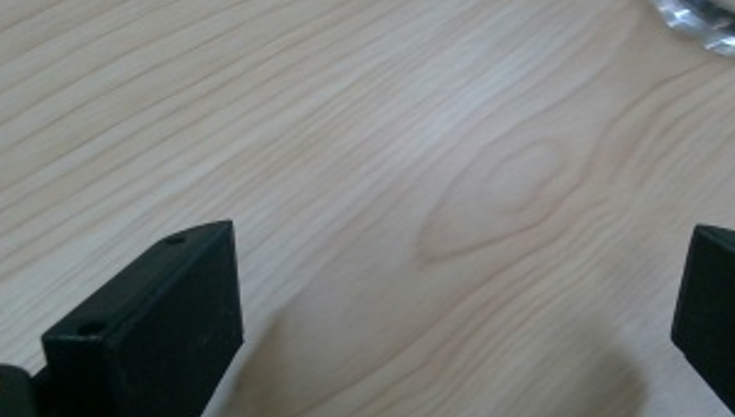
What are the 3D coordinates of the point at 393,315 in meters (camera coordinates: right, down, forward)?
(0.006, 0.022, 0.110)

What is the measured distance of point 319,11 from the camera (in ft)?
0.490

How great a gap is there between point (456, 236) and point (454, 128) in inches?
1.14

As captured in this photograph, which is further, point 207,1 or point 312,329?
point 207,1

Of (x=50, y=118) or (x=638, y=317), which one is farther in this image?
(x=50, y=118)

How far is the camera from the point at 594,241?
0.116 m

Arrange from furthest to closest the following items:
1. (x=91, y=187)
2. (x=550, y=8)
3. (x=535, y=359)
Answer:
(x=550, y=8) → (x=91, y=187) → (x=535, y=359)

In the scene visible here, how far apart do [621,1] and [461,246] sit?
0.091 metres

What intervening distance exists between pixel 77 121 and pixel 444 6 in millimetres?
99

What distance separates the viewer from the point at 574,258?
4.48 inches

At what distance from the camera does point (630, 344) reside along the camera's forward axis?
0.105m

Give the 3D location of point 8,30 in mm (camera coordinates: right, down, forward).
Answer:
(-93, -46, 148)

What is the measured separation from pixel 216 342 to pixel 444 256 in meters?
0.051

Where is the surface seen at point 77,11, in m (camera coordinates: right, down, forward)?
(-0.078, -0.053, 0.151)

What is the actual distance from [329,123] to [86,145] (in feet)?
0.187

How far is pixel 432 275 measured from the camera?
113mm

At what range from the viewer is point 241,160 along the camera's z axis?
5.03 inches

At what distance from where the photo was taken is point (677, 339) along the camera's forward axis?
0.330 feet

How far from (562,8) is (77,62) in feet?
0.427

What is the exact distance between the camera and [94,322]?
0.064 metres

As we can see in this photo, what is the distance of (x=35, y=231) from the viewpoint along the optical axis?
121 mm

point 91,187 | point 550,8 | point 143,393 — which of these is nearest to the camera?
point 143,393

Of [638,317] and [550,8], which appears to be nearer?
[638,317]
